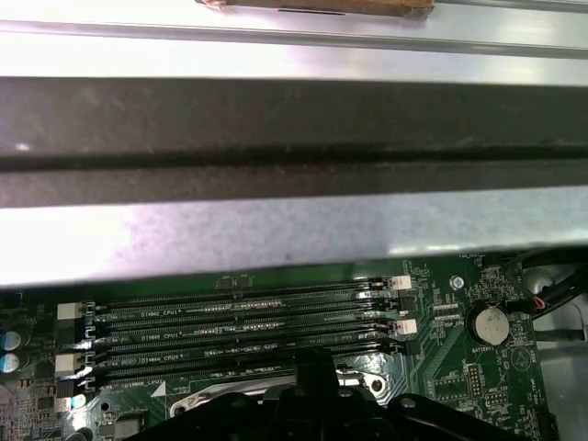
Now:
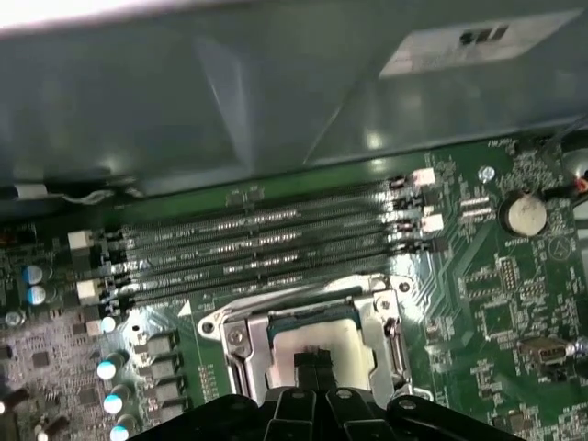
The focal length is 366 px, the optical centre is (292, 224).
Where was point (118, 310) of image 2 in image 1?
[92, 388]
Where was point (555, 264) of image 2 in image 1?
[517, 374]
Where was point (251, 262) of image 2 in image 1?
[232, 347]
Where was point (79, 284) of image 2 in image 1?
[58, 357]
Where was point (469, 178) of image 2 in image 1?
[441, 286]
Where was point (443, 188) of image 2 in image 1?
[417, 292]
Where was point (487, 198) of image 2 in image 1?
[456, 305]
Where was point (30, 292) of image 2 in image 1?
[3, 359]
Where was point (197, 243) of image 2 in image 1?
[183, 324]
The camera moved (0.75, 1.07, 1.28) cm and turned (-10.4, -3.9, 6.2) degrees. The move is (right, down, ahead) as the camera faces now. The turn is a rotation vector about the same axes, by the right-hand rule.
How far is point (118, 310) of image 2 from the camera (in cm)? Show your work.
Match in image 1: (92, 388)
Lens distortion: small
Without the rotation = (92, 388) rotated by (10.4, 3.9, -6.2) degrees = (148, 327)
Shift in x = 148 − 118 = 30 px
Pixels from centre = 148 − 292 = -144 px
Depth = (focal length × move right − pixels from centre × move ahead) / shift = (366 × 0.75 − (-144) × 1.28) / 30 = (274.5 − (-184.32)) / 30 = 458.82 / 30 = 15.3 cm
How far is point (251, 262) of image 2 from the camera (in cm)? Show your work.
Match in image 1: (232, 347)
Lens distortion: small
Without the rotation = (232, 347) rotated by (10.4, 3.9, -6.2) degrees = (269, 280)
Shift in x = 269 − 251 = 18 px
Pixels from centre = 269 − 292 = -23 px
Depth = (focal length × move right − pixels from centre × move ahead) / shift = (366 × 0.75 − (-23) × 1.28) / 18 = (274.5 − (-29.44)) / 18 = 303.94 / 18 = 16.9 cm
